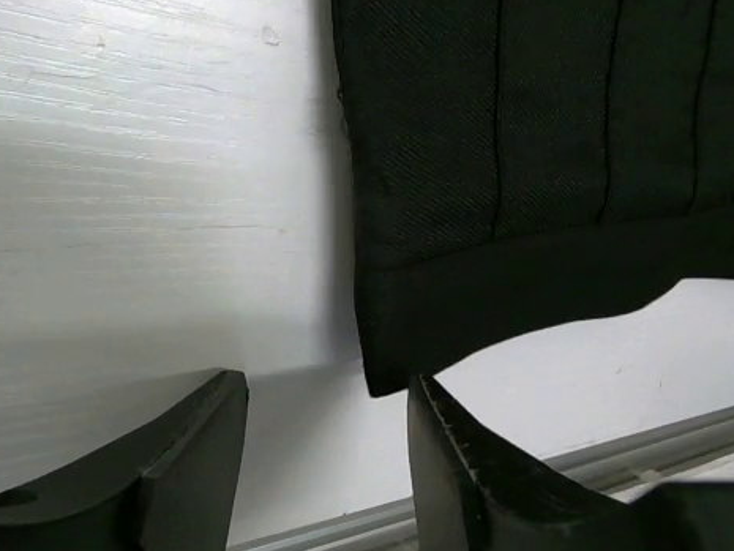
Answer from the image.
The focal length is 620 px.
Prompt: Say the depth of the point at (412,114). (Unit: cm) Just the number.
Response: 14.2

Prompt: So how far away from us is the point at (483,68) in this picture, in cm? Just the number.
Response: 15.0

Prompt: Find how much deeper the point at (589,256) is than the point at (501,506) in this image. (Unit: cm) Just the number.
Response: 12.6

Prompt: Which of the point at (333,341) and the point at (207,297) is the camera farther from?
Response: point at (333,341)

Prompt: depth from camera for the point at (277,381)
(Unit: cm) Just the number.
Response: 15.4

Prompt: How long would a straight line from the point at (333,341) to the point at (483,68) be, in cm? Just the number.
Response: 7.6

